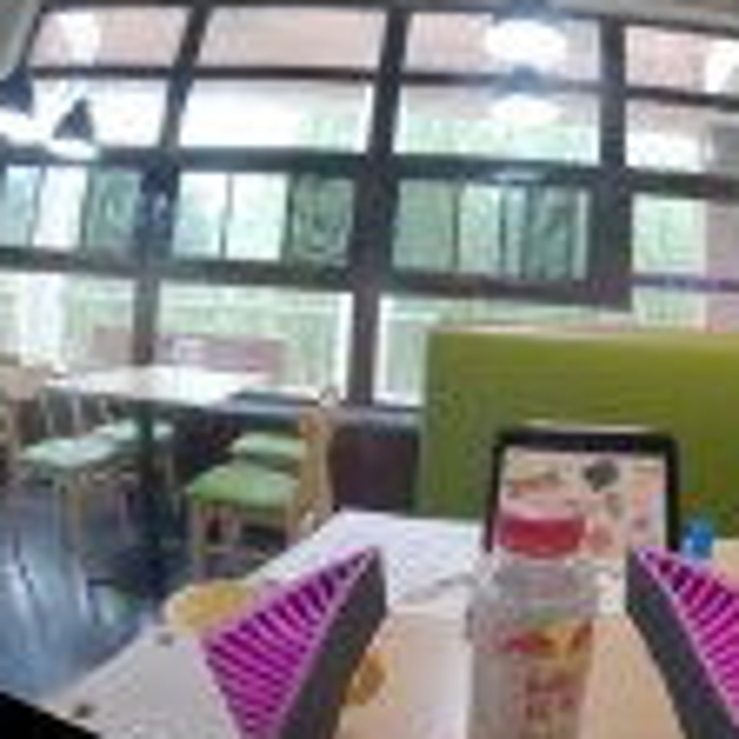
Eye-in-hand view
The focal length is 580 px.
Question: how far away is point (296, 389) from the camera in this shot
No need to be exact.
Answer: About 11 feet.

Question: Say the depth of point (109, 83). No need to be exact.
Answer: About 11 feet.

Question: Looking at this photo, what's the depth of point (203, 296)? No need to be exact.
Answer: About 11 feet.

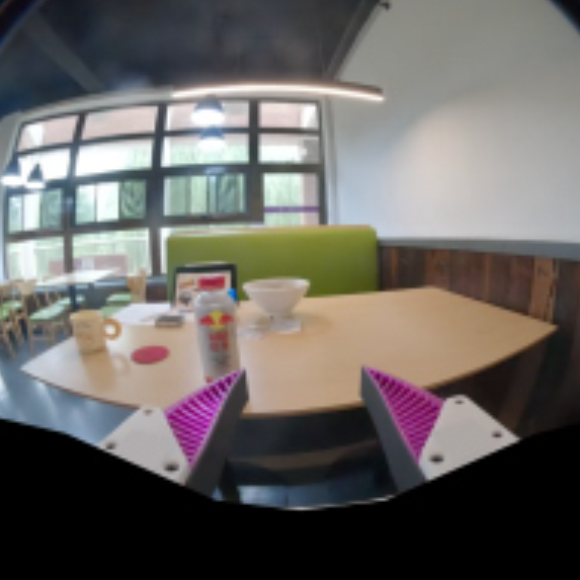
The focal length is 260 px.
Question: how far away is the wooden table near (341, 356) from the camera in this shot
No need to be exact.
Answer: About 2 feet.

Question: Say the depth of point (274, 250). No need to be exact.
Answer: About 5 feet.

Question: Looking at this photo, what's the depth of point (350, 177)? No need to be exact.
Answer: About 9 feet.

